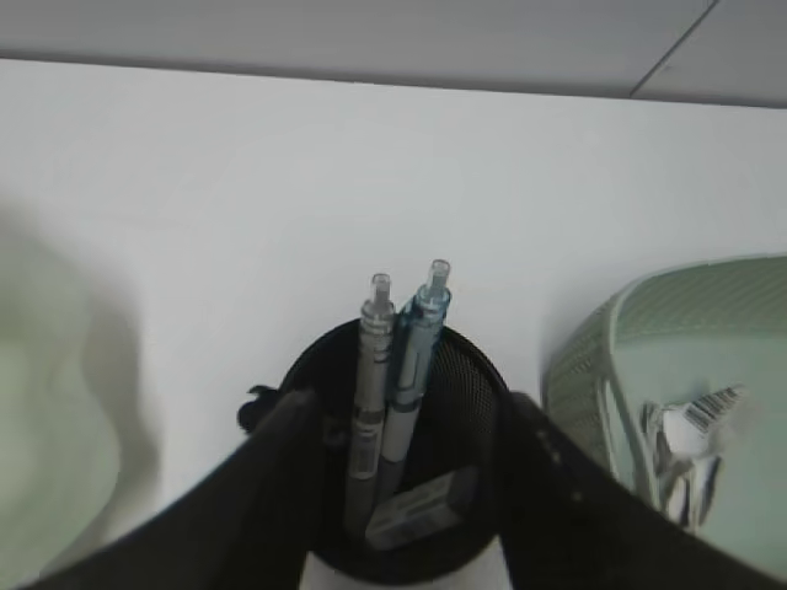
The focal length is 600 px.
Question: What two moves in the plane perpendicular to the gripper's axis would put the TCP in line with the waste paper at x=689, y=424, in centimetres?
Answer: Right 15.0 centimetres, down 11.2 centimetres

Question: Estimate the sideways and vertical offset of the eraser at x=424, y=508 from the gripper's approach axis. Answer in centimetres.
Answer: Right 0.7 centimetres, down 7.0 centimetres

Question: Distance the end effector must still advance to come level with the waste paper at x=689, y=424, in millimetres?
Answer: About 169 millimetres

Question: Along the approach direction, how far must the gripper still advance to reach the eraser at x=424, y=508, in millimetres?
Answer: About 62 millimetres

